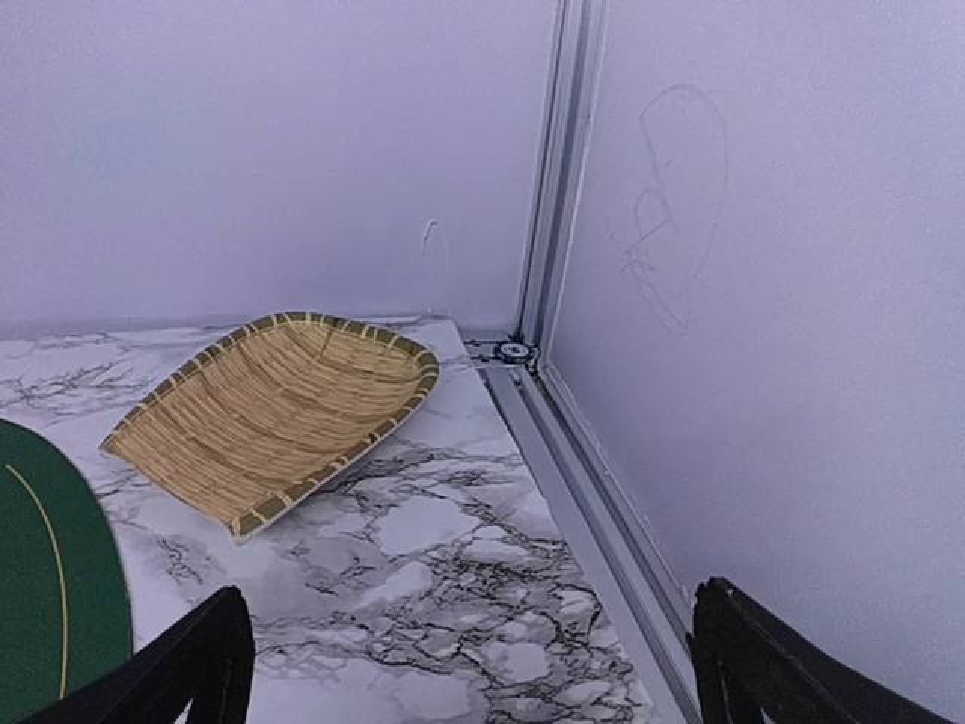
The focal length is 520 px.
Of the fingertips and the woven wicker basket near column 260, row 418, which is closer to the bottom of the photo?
the fingertips
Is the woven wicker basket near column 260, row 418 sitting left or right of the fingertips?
left
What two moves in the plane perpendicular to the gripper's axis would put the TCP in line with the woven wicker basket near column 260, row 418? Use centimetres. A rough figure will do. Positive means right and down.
[-14, 9]
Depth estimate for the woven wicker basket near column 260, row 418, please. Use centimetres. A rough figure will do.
33
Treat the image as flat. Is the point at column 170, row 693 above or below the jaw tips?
below
